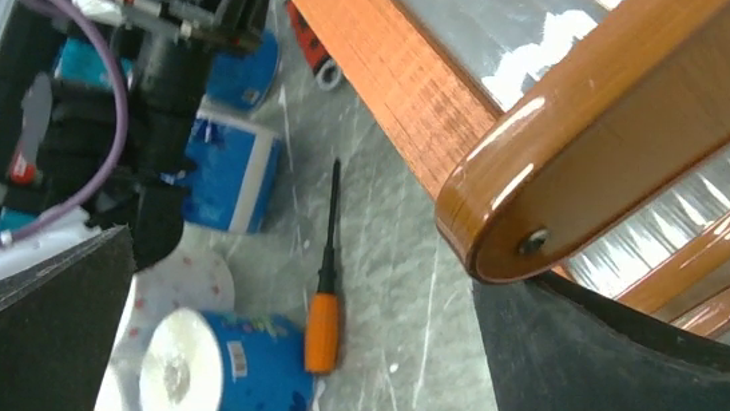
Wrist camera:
**Nudge the screwdriver near (x=322, y=325) a little rightward in the picture: are the bare white roll near (x=189, y=280) and the screwdriver near (x=322, y=325) then further apart or closer together?**
further apart

**To carry something from the bare white roll near (x=189, y=280) over to the screwdriver near (x=322, y=325), which direction in the camera image does the arm travel, left or right?**
right

